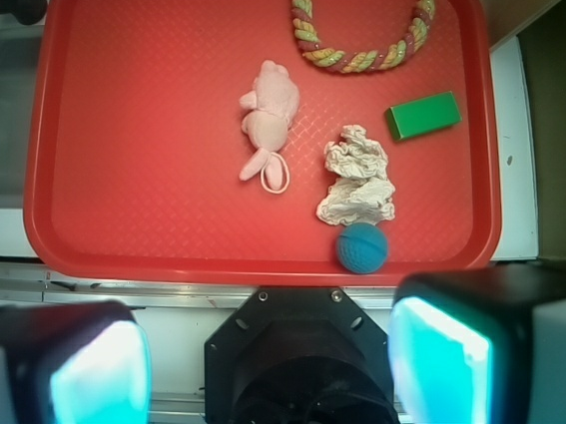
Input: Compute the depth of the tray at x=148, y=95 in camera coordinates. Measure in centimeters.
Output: 28.9
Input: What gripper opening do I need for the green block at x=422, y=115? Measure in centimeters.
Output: 3.1
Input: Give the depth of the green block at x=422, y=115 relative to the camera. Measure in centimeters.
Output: 28.4
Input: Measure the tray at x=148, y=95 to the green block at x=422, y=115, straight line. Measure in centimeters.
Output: 24.2
